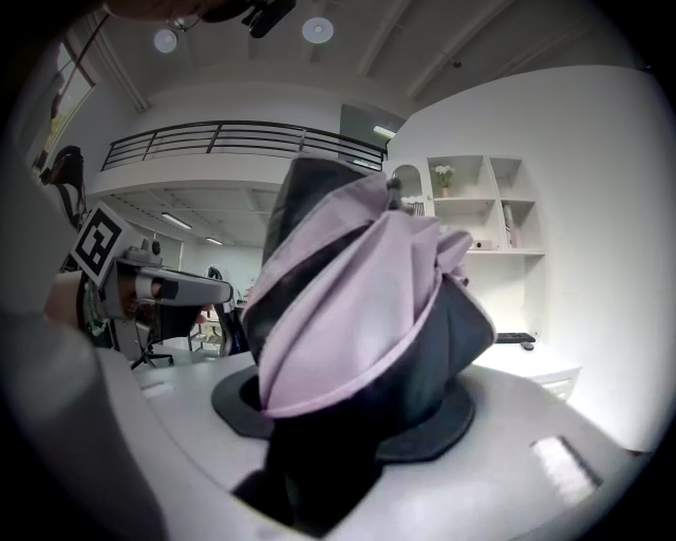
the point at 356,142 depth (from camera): 2.31 m
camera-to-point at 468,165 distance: 0.76 m
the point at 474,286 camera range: 1.02 m
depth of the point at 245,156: 1.76 m
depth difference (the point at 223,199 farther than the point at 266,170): 0.66 m
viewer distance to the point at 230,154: 1.70 m
